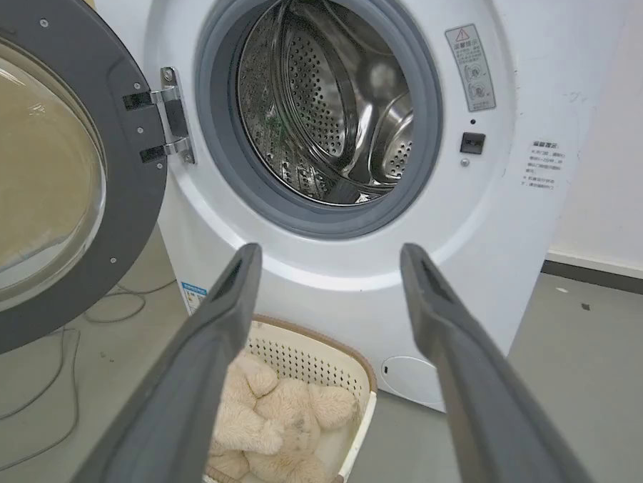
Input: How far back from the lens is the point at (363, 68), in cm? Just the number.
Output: 74.2
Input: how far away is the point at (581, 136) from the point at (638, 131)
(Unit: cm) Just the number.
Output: 57.5
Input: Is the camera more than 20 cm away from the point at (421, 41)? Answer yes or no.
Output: yes
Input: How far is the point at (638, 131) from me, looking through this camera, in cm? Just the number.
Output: 68.4
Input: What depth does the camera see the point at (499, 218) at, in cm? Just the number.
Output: 38.1
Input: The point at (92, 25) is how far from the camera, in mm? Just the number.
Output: 388
